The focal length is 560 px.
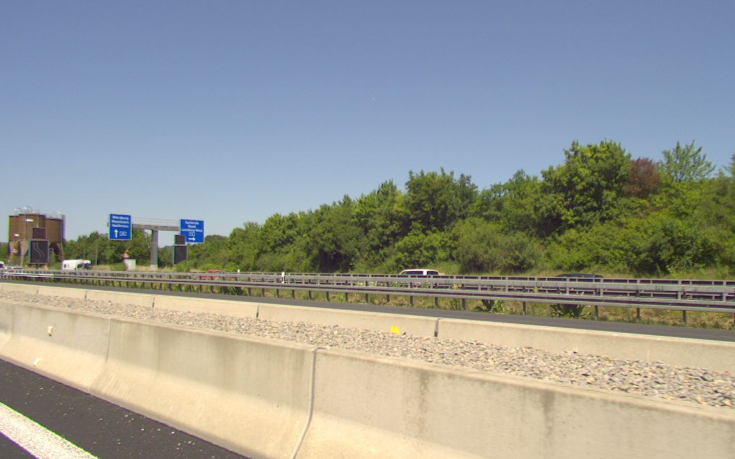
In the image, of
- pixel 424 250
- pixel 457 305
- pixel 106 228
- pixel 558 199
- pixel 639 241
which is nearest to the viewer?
pixel 457 305

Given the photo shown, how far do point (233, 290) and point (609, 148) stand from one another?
118ft

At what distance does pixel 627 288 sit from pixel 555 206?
108 ft

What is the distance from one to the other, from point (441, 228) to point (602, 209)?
62.9ft

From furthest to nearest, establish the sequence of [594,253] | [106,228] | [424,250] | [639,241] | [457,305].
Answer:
[106,228]
[424,250]
[594,253]
[639,241]
[457,305]

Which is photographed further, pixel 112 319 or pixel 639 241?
pixel 639 241

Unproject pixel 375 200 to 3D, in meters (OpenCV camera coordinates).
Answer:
(1.20, -3.73, 74.24)

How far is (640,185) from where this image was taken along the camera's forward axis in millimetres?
46075

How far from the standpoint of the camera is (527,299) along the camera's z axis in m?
19.3

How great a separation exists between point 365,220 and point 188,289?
3930 centimetres

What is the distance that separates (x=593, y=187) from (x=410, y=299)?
94.6 feet

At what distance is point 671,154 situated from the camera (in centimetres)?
4425

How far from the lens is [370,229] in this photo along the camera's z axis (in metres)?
71.0

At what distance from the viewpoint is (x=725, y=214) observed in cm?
3742

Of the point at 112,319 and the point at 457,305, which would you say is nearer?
the point at 112,319

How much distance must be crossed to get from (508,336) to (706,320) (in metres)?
8.64

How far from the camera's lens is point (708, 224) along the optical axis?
38.5 m

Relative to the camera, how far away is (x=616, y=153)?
47.7 m

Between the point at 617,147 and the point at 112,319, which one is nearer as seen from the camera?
the point at 112,319

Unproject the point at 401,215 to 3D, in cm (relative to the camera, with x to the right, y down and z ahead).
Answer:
(402, -155, 6342)

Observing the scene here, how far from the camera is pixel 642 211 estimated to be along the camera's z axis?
43.5 metres

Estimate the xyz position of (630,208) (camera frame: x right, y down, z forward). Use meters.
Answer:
(21.40, -1.67, 44.18)

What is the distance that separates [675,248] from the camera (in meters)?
37.9
